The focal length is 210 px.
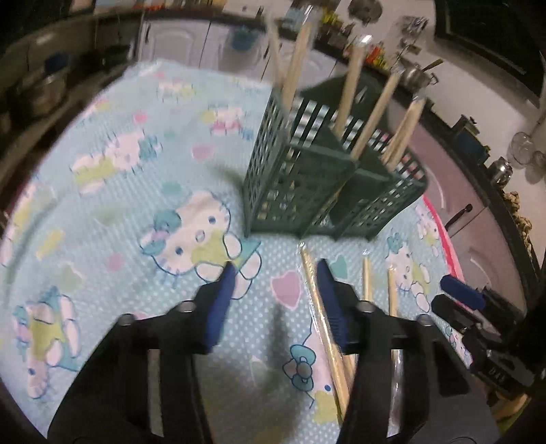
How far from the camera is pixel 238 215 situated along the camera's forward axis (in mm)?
211

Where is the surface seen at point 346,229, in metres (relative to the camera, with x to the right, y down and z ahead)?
(0.082, 0.013, 0.226)

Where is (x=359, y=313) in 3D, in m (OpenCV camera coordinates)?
(0.034, 0.038, 0.072)

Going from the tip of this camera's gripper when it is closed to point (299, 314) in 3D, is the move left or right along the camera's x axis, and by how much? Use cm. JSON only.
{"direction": "right", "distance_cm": 2.4}

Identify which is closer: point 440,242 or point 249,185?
point 249,185

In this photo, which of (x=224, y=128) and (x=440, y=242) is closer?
(x=224, y=128)

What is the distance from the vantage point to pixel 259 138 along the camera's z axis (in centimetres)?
18.6

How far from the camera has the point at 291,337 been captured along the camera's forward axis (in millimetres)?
155

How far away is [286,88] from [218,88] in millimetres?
330

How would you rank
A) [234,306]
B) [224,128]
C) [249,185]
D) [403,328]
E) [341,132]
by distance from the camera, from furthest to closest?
[224,128]
[249,185]
[341,132]
[234,306]
[403,328]

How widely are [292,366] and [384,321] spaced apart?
0.369ft

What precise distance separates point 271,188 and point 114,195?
0.161 m

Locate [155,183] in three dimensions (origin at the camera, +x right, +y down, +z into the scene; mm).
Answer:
(-125, -36, 197)

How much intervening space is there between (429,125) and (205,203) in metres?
0.722

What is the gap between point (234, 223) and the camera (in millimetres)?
204

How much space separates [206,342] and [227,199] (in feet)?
0.562

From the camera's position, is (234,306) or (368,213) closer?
(234,306)

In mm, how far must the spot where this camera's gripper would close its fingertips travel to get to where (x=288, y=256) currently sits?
74

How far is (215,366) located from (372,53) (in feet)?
5.939

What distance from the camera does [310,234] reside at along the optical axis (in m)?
0.229

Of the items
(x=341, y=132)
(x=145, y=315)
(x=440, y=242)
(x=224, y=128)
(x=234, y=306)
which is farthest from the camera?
(x=440, y=242)

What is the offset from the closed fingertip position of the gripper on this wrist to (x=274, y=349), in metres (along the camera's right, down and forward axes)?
(0.002, 0.070, 0.014)

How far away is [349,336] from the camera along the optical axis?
6.3 cm

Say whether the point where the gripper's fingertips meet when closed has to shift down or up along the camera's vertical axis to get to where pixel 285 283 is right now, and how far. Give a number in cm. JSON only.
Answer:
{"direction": "down", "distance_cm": 2.4}

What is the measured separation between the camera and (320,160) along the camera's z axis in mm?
143

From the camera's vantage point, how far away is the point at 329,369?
0.472 ft

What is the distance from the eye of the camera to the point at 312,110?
181 millimetres
